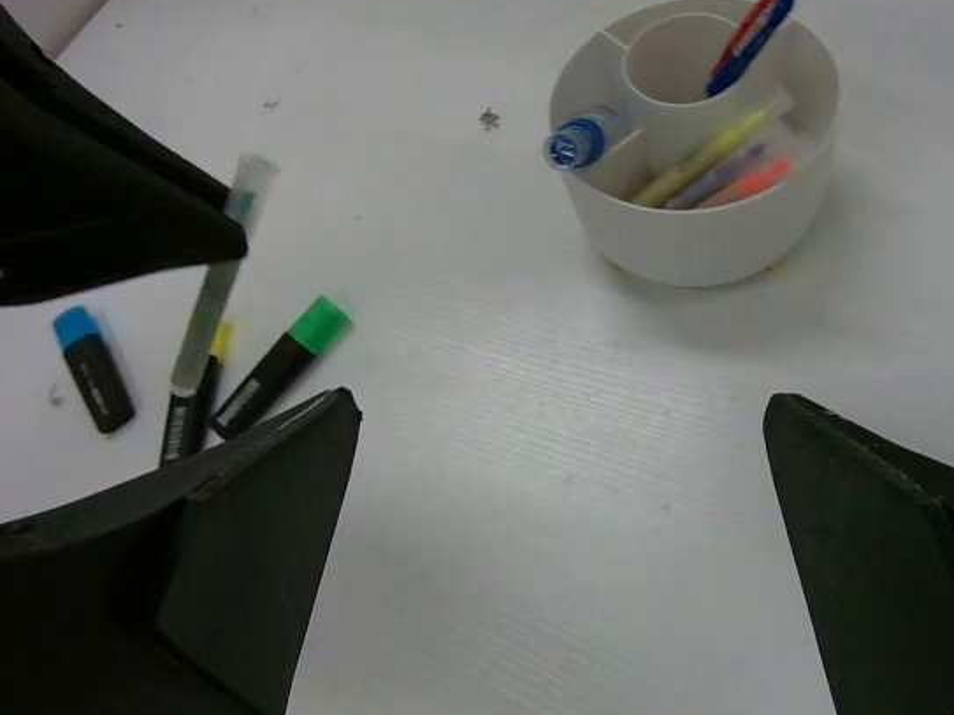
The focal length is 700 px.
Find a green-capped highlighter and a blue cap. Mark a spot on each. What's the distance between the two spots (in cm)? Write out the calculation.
Green-capped highlighter: at (322, 322), depth ≈ 43.3 cm
Blue cap: at (76, 322), depth ≈ 47.9 cm
Difference in the image plane ≈ 18.9 cm
Depth difference = 47.9 − 43.3 = 4.6 cm
Straight-line distance = √(difference in the image plane² + depth difference²) = √(18.9² + 4.6²) = 19.5 cm
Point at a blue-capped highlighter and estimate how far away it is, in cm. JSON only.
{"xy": [88, 355], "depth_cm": 46.2}
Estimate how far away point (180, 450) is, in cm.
41.4
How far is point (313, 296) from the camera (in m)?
0.462
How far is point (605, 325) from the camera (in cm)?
40.6
